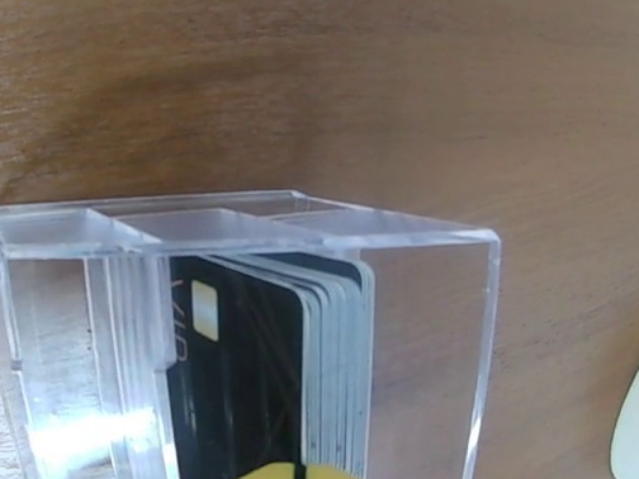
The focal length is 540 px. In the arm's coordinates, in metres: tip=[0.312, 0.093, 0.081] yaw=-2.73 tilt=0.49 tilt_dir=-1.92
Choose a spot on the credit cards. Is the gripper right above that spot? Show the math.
Credit cards: pixel (263, 366)
Where the gripper would land: (301, 434)
Offset right in the picture ≈ -0.005 m
Offset up in the picture ≈ 0.012 m
Picture right, in the arm's axes = (cos(yaw), sin(yaw)) = (cos(-2.73), sin(-2.73)) = (-0.916, -0.400)
Picture up, in the arm's axes = (-sin(yaw), cos(yaw)) = (0.400, -0.916)
Move = offset right × picture right + offset up × picture up = -0.005 × (-0.916, -0.400) + 0.012 × (0.400, -0.916) = (0.009, -0.009) m
Target = tip + move = (0.312, 0.093) + (0.009, -0.009) = (0.321, 0.084) m
Distance to move = √(0.009² + (-0.009)²) = 0.013 m
Lined up (within 0.02 m)? 0.013 < 0.02, so yes
